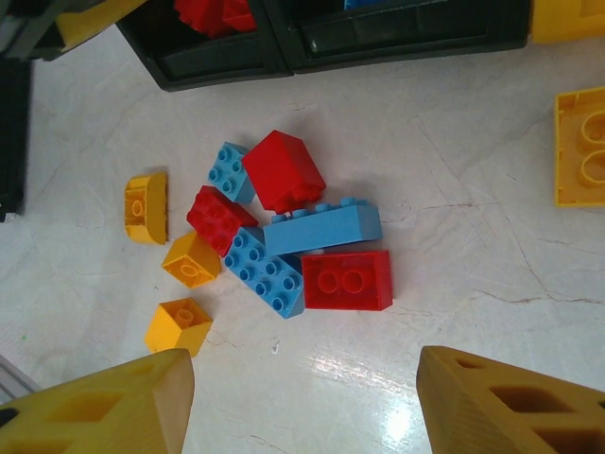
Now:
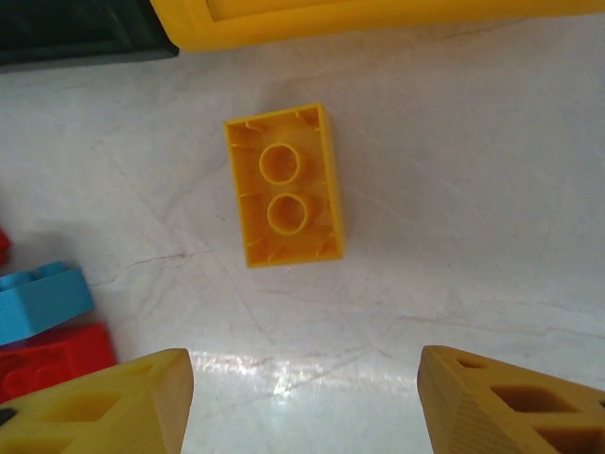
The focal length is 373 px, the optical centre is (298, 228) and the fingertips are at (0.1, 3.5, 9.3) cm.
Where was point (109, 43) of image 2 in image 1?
[478, 38]
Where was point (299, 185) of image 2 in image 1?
out of view
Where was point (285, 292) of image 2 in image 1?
[563, 243]
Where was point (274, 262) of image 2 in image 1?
[581, 204]
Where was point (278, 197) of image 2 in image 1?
[596, 152]
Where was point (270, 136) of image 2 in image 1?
[594, 106]
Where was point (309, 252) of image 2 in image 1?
out of view
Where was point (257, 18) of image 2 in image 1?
out of view
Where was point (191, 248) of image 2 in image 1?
[479, 199]
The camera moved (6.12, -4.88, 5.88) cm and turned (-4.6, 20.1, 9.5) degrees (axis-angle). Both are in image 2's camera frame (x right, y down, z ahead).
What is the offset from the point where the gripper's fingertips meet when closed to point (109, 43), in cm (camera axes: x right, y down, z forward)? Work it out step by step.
Same point in image 1: (478, 38)
Lens distortion: small
Corrected for the turn = (478, 38) rotated by (4.6, -20.1, -9.5) degrees = (306, 1)
Parallax in x = 306 - 109 = 197 px
Pixels from centre = 306 - 298 = 8 px
Depth = (focal length * move right - pixels from centre * move ahead) / parallax = (373 * 6.12 - 8 * 5.88) / 197 = (2282.76 - 47.04) / 197 = 2235.72 / 197 = 11.3 cm
Right of the camera = (x - centre x) * depth / focal length = (109 - 298) * 11.3 / 373 = -5.7 cm
Down from the camera = (y - centre y) * depth / focal length = (43 - 228) * 11.3 / 373 = -5.6 cm
Offset = (right, down, depth) - fingertips = (-5.7, -5.6, 11.3) - (0.1, 3.5, 9.3) = (-5.8, -9.1, 2.0) cm
Between the fingers? no
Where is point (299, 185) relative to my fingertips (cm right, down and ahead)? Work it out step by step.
Same point in image 1: out of view, so can't triangulate
Estimated depth: about 12.2 cm
Right of the camera = (x - centre x) * depth / focal length = (299 - 298) * 12.2 / 373 = 0.0 cm
Down from the camera = (y - centre y) * depth / focal length = (185 - 228) * 12.2 / 373 = -1.4 cm
Offset = (right, down, depth) - fingertips = (0.0, -1.4, 12.2) - (0.1, 3.5, 9.3) = (-0.1, -4.9, 2.9) cm
Between the fingers? no
